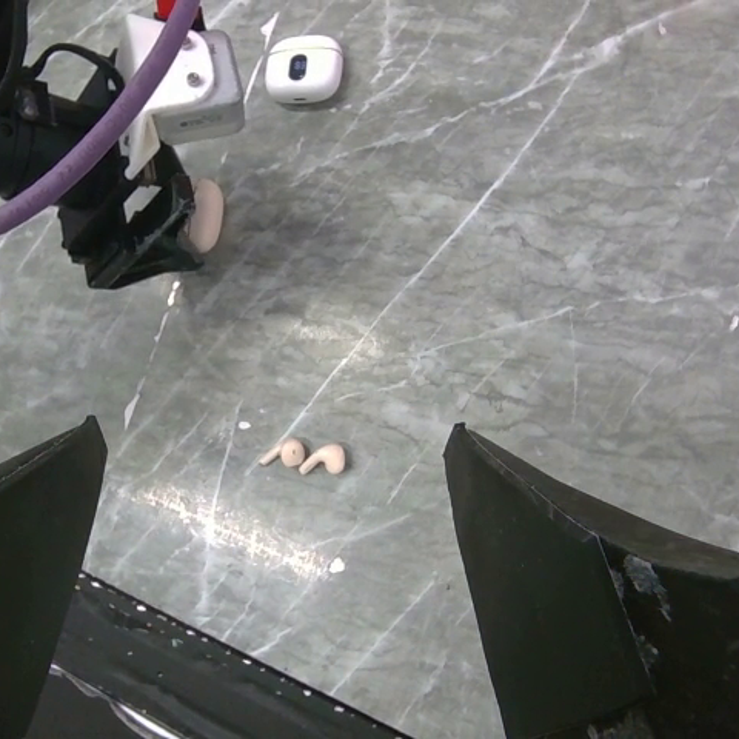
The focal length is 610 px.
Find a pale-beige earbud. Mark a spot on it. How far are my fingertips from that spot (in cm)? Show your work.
Where the fingertips would meet: pixel (271, 441), depth ≈ 14.9 cm
Pale-beige earbud: pixel (331, 454), depth ≈ 37.1 cm
Forward = object depth − fingertip depth = 37.1 − 14.9 = 22.2 cm
Right of the fingertips ≈ 2.9 cm
Down from the fingertips ≈ 3.6 cm
Distance = √(forward² + right² + down²) = √(22.2² + 2.9² + 3.6²) = 22.7 cm
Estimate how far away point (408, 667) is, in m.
0.349
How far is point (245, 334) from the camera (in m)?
0.413
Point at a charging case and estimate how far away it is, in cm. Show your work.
Location: (304, 68)
Edge pixels: (265, 70), (342, 70)
Size in the image = 342 − 265 = 77 px
Physical size ≈ 5.4 cm
Depth = focal length × physical size / size in the image = 610 × 5.4 / 77 = 42.8 cm
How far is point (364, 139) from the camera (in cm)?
41.2
